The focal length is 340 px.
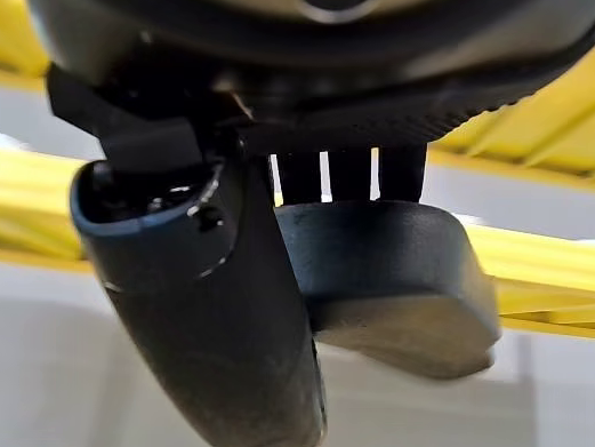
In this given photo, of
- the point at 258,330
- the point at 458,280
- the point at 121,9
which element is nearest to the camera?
the point at 121,9

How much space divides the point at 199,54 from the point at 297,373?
6.7 cm

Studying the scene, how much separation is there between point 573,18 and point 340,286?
67 millimetres

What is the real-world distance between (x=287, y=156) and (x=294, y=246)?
0.033 m

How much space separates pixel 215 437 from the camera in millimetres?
84

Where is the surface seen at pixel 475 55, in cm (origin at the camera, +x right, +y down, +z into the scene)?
(2.7, -2.5, 5.3)

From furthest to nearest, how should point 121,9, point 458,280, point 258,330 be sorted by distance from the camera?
point 458,280
point 258,330
point 121,9

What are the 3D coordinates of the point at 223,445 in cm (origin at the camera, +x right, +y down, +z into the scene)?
(-1.9, 5.6, 8.6)

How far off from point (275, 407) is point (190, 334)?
0.107ft

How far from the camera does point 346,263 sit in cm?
9.4

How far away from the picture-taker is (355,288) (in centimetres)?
8.8

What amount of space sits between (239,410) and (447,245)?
0.234 feet

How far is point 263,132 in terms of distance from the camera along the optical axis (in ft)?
0.220

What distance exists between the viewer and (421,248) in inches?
3.83

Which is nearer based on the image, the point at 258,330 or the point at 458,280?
the point at 258,330

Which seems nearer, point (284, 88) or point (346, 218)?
point (284, 88)

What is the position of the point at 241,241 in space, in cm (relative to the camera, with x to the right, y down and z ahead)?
(-1.0, 0.3, 6.0)

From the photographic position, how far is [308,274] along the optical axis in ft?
0.305

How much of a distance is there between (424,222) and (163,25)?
0.084m

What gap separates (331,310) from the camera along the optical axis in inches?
3.45

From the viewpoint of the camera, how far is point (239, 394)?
75 millimetres

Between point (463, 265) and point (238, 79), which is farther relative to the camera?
point (463, 265)

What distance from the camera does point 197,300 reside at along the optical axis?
0.060m
